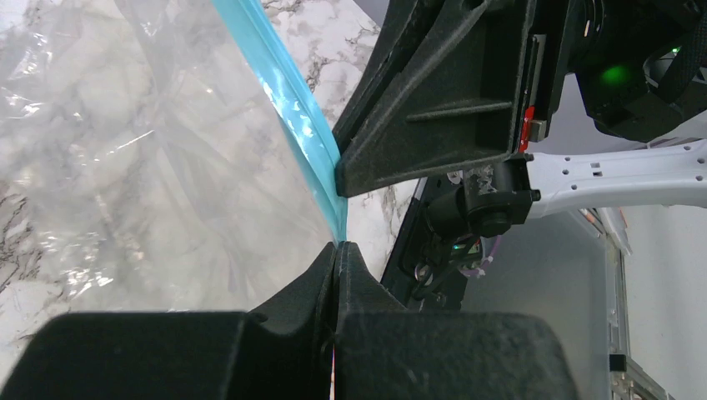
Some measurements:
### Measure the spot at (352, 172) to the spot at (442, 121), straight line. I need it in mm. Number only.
45

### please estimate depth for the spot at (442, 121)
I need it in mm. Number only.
141

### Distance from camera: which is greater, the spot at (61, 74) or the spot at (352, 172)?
spot at (61, 74)

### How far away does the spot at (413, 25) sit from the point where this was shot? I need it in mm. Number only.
141

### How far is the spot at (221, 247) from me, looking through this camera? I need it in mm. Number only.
337

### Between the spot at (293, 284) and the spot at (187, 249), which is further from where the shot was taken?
spot at (187, 249)

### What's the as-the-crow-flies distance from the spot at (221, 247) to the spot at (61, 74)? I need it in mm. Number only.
201

